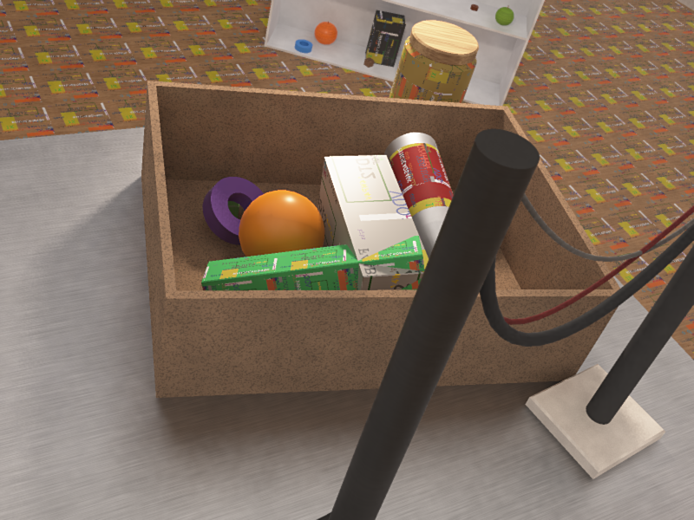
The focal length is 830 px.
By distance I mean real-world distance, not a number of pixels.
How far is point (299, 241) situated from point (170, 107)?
8.01 inches

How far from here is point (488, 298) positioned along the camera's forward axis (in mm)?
450

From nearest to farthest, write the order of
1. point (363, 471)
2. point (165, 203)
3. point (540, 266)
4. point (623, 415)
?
1. point (363, 471)
2. point (165, 203)
3. point (623, 415)
4. point (540, 266)

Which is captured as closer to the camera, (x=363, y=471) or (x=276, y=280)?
(x=363, y=471)

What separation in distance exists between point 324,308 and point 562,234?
11.29 inches

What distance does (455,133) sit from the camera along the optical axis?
0.942 metres

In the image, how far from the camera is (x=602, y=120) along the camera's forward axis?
9.677 ft

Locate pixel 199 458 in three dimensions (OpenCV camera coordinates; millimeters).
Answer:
(-118, 159, 658)

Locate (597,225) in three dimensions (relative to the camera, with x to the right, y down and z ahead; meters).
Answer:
(0.744, -0.102, 2.456)

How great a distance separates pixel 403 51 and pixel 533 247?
0.933ft

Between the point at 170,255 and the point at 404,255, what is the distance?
0.655ft

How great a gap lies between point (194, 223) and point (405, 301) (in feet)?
0.934

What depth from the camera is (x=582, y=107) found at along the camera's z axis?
117.69 inches

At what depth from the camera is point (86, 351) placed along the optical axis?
2.333ft

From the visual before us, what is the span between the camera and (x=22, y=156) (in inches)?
34.66

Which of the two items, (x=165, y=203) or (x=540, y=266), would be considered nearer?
(x=165, y=203)

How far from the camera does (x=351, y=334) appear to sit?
0.689 metres

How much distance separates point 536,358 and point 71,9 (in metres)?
2.401

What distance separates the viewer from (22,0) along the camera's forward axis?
2.689 m

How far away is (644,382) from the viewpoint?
833 mm

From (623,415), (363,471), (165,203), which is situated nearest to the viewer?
(363,471)

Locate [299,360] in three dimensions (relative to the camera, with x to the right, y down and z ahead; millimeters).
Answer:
(-40, 85, 698)
